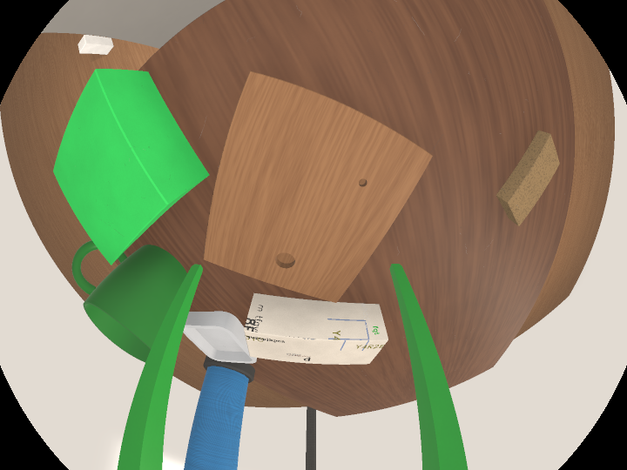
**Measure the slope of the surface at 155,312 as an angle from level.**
87 degrees

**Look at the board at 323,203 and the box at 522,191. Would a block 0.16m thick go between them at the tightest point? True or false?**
false

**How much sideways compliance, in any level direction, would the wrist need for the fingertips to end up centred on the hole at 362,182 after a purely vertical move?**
0.04m

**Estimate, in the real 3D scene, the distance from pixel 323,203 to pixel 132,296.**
0.16m

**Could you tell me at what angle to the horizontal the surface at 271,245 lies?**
0 degrees

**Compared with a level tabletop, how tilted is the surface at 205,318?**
90 degrees

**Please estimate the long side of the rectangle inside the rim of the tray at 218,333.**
0.08m

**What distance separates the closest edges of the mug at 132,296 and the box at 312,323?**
0.07m

